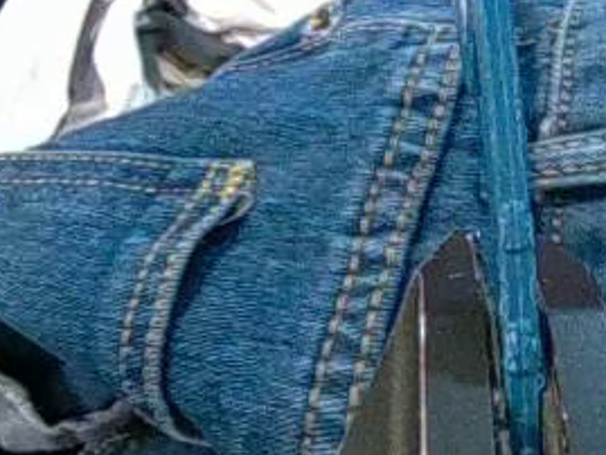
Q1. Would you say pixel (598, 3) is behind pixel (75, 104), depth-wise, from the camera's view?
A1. No

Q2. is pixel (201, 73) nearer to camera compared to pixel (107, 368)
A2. No

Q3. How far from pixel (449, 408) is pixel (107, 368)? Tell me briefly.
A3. They're about 10.3 cm apart.

